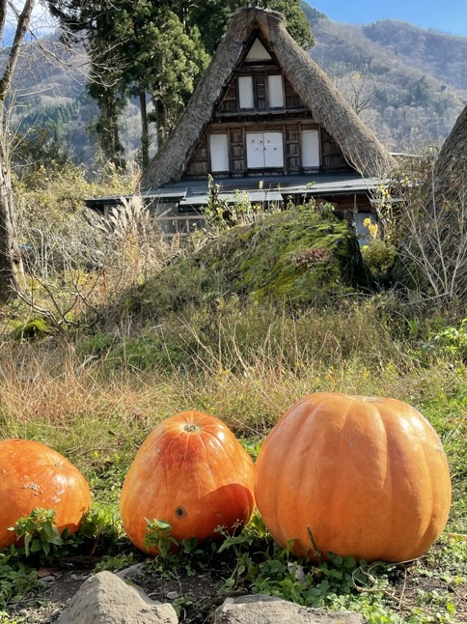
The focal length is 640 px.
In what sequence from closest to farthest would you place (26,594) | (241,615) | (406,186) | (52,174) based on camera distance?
(241,615) < (26,594) < (406,186) < (52,174)

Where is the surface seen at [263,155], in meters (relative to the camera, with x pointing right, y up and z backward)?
(1.15, 5.79, -24.68)

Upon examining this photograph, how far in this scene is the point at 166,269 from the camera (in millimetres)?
9031

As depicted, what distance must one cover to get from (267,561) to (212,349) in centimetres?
416

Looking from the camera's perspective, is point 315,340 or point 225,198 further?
point 225,198

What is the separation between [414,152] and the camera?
12294mm

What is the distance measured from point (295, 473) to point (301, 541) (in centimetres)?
30

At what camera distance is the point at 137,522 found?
2803 millimetres

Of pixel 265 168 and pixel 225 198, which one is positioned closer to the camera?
pixel 225 198

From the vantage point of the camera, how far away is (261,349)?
5669 mm

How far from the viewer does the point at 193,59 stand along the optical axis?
1247 inches

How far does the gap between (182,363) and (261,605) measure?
14.1ft

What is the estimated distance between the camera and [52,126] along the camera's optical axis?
40.5 metres

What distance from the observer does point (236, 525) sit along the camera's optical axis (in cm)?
285

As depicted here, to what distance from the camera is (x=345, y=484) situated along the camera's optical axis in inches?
96.4

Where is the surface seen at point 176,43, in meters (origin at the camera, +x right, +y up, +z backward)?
(-2.56, 11.97, -30.43)

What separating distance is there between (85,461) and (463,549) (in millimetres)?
2571

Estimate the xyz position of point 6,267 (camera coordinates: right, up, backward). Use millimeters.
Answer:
(-4291, 820, -12440)

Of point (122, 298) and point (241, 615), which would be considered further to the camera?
point (122, 298)

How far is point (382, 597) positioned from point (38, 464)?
67.4 inches

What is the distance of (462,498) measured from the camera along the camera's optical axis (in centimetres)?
315

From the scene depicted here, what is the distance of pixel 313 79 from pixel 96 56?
1093cm

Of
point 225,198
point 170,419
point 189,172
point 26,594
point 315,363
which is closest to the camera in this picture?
point 26,594
